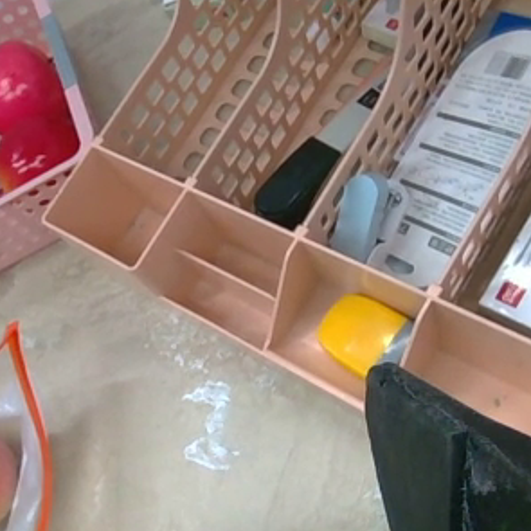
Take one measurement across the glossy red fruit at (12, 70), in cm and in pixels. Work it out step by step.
Physical size ≈ 6.3 cm
Edge pixels: (4, 44), (27, 118)
Size in pixels = √((27 - 4)² + (118 - 44)²) = 77 px
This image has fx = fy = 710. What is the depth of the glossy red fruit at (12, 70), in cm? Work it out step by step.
Distance from the camera = focal length · physical size / size in pixels = 710 · 6.3 / 77 = 58.1 cm
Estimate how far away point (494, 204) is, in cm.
37.9
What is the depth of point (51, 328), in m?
0.54
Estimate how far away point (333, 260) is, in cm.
39.0
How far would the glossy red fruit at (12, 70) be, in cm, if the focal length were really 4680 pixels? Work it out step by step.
Distance from the camera = focal length · physical size / size in pixels = 4680 · 6.3 / 77 = 382.9 cm
